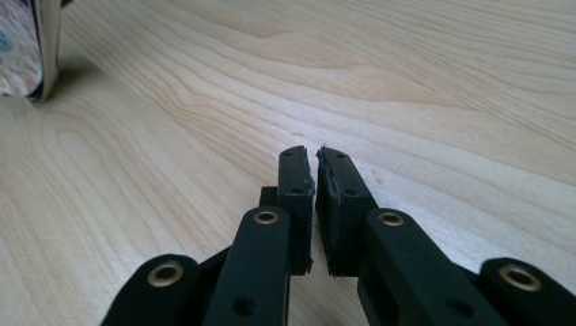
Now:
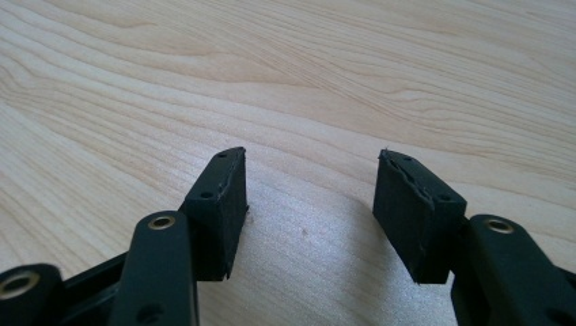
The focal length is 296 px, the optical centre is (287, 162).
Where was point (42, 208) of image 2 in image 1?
[210, 227]
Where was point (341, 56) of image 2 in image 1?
[506, 66]
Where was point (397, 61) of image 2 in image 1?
out of view
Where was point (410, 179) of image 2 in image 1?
on the gripper
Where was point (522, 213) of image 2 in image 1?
out of view
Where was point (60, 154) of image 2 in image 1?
[219, 174]
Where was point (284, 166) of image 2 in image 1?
[439, 208]
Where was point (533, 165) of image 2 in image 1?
out of view
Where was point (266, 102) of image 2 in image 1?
[415, 127]
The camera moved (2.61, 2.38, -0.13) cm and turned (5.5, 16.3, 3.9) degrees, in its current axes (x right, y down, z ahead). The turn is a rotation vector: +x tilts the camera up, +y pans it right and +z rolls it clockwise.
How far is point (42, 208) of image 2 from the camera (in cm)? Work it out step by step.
In image 1: (210, 227)
Lens distortion: small
Corrected for the turn = (210, 227) rotated by (-5.5, -16.3, -3.9) degrees = (113, 277)
Shift in x = 113 − 42 = 71 px
Pixels from centre = 113 − 287 = -174 px
Depth = (focal length × move right − pixels from centre × move ahead) ÷ shift = (296 × 2.61 − (-174) × (-0.13)) ÷ 71 = (772.56 − 22.62) ÷ 71 = 749.94 ÷ 71 = 10.6 cm
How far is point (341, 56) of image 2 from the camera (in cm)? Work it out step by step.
In image 1: (506, 66)
Lens distortion: small
Corrected for the turn = (506, 66) rotated by (-5.5, -16.3, -3.9) degrees = (388, 98)
Shift in x = 388 − 341 = 47 px
Pixels from centre = 388 − 287 = 101 px
Depth = (focal length × move right − pixels from centre × move ahead) ÷ shift = (296 × 2.61 − 101 × (-0.13)) ÷ 47 = (772.56 − (-13.13)) ÷ 47 = 785.69 ÷ 47 = 16.7 cm
